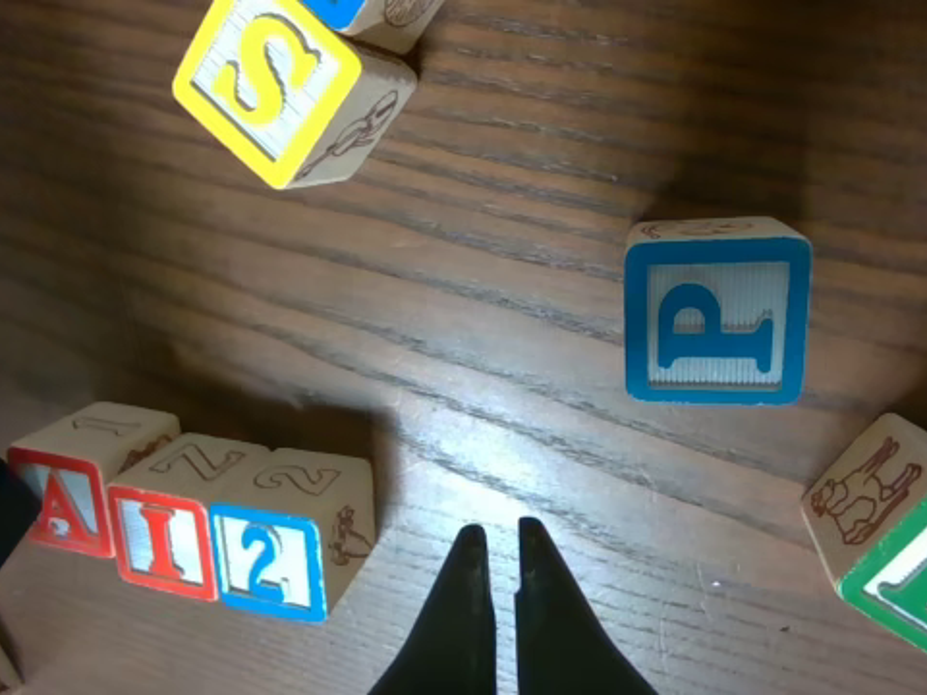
Compare the red-faced block at 161,495 and the blue-framed cube at 267,541: which is nearer the fingertips? Answer in a sentence. Answer: Relative to the fingertips, the closer of the red-faced block at 161,495 and the blue-framed cube at 267,541 is the blue-framed cube.
